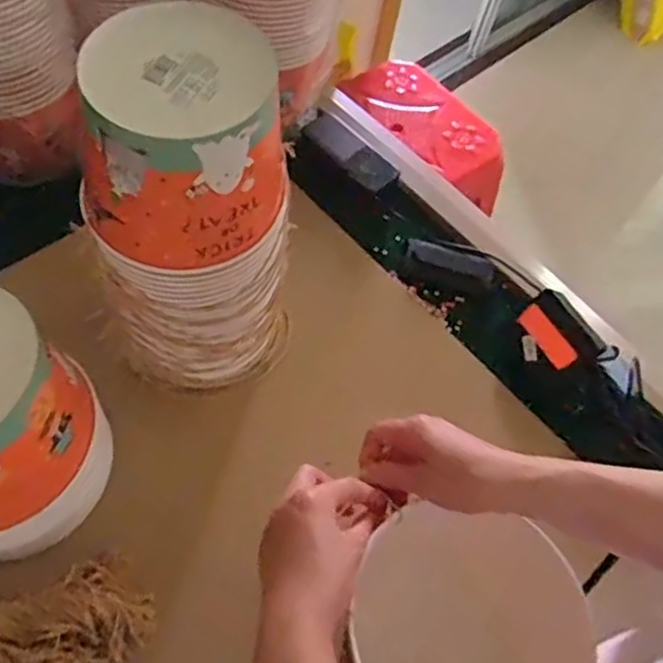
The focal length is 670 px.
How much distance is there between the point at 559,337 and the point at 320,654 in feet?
1.294

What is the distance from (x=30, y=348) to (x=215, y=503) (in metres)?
0.280

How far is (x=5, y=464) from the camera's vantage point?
46.4 cm

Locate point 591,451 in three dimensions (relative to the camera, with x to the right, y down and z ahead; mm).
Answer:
(251, 111, 700)

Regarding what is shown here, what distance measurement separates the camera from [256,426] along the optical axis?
0.715 m

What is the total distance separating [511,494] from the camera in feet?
1.617

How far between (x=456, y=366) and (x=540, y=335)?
0.305 ft

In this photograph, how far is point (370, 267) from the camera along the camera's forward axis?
776mm

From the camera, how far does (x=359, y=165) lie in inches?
31.06

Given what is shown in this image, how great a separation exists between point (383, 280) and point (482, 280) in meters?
0.110

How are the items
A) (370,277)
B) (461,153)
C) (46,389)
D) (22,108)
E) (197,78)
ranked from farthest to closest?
(461,153) > (370,277) > (22,108) > (46,389) > (197,78)

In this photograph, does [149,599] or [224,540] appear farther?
[224,540]

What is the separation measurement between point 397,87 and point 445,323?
0.577 meters

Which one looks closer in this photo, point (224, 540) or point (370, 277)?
point (224, 540)

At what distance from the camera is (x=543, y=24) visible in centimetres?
230.0

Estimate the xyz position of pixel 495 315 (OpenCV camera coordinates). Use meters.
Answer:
(0.177, -0.021, 0.750)

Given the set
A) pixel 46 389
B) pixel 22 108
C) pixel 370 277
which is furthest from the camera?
pixel 370 277

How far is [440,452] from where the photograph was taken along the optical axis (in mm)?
507

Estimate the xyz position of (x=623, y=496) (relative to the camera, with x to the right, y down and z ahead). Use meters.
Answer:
(0.186, 0.102, 0.468)

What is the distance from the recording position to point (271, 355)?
0.701 meters

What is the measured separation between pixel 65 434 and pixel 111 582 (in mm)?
145

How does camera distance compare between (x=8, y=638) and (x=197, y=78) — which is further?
(x=8, y=638)

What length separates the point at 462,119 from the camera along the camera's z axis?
3.652 ft
